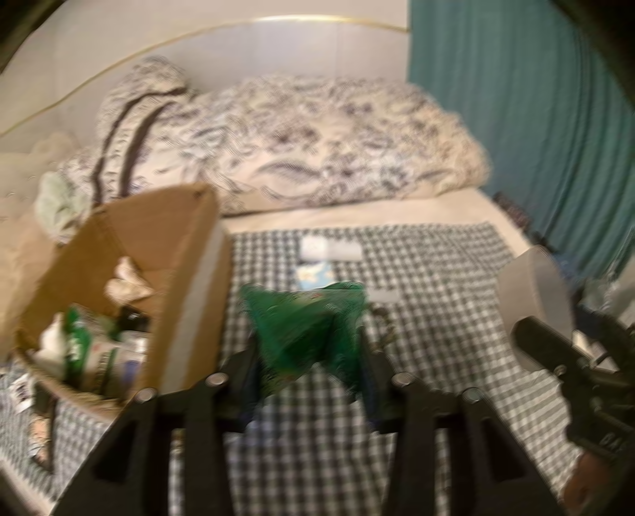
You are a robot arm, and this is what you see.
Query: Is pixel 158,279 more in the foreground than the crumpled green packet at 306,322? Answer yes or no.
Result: no
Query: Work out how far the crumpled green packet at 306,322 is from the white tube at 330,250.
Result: 26.7 centimeters
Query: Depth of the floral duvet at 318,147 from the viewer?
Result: 44.9 centimeters
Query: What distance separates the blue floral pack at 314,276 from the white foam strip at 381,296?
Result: 9.8 centimeters
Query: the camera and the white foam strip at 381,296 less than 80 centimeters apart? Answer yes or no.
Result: yes
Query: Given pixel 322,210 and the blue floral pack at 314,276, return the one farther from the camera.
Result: pixel 322,210
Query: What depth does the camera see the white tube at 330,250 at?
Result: 36.0 centimeters
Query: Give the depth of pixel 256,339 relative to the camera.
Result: 10.5 centimeters
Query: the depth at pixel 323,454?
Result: 19.6 centimeters
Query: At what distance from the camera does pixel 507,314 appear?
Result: 10.3 centimeters
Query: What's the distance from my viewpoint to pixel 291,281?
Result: 36.2 centimeters
